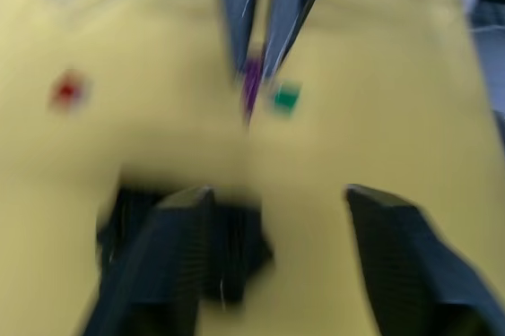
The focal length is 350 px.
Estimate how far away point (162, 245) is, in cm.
6.5
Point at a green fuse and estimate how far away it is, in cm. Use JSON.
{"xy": [286, 97], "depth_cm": 22.3}
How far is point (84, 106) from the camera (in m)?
0.221
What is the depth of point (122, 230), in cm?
15.0
